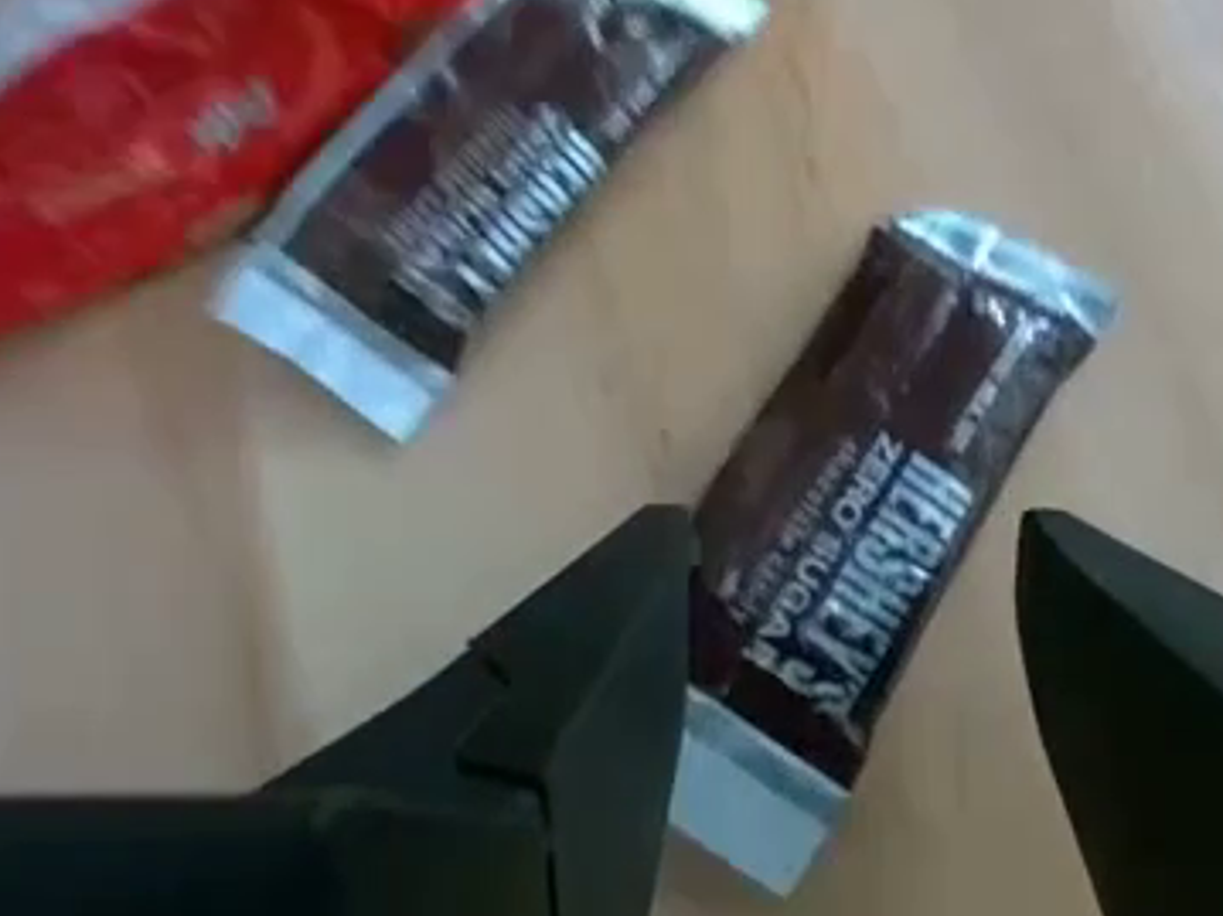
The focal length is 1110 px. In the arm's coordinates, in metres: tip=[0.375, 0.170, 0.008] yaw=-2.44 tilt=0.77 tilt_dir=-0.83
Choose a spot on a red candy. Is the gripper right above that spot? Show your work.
Red candy: pixel (69, 161)
Where the gripper would land: (880, 602)
Error right in the picture ≈ -0.094 m
Error up in the picture ≈ 0.050 m
Picture right, in the arm's axes = (cos(yaw), sin(yaw)) = (cos(-2.44), sin(-2.44)) = (-0.764, -0.645)
Picture up, in the arm's axes = (-sin(yaw), cos(yaw)) = (0.645, -0.764)
Move = error right × picture right + error up × picture up = -0.094 × (-0.764, -0.645) + 0.050 × (0.645, -0.764) = (0.104, 0.022) m
Target = tip + move = (0.375, 0.170) + (0.104, 0.022) = (0.479, 0.192) m
Distance to move = √(0.104² + 0.022²) = 0.106 m
Lined up (within 0.02 m)? 0.106 ≥ 0.02, so no
